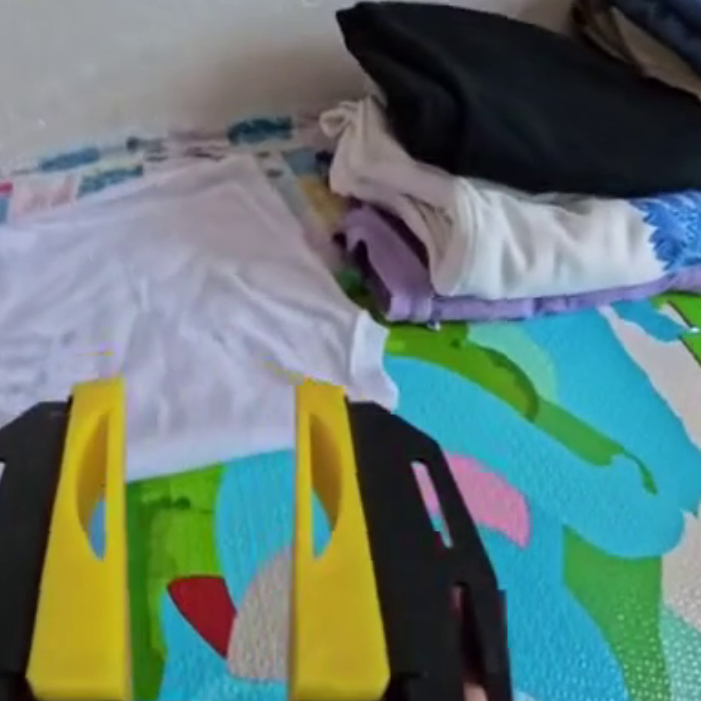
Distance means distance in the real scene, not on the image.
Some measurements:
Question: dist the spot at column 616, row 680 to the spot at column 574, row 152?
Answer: I'd say 36.9 centimetres.

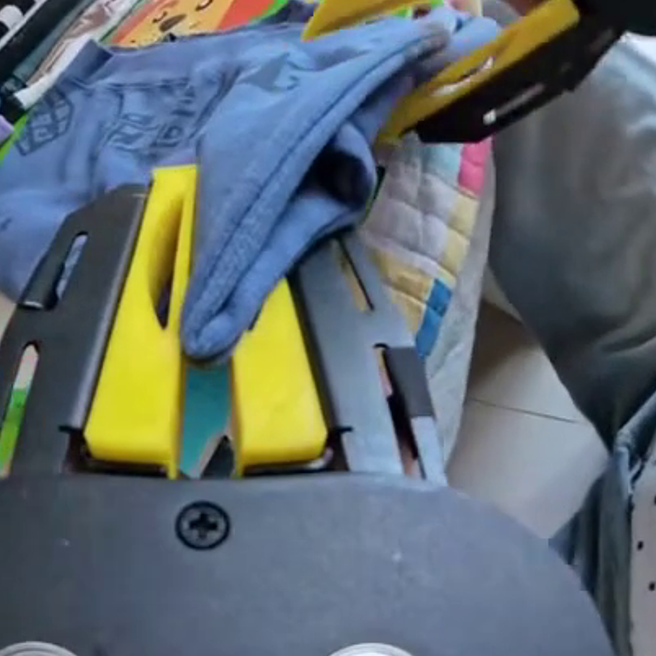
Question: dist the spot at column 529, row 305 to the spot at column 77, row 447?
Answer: I'd say 57.7 centimetres.

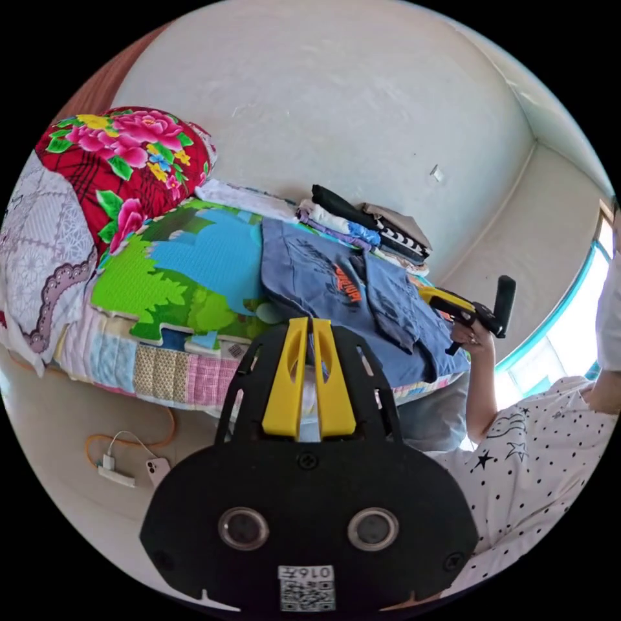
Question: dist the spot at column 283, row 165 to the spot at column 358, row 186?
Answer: I'd say 52.7 centimetres.

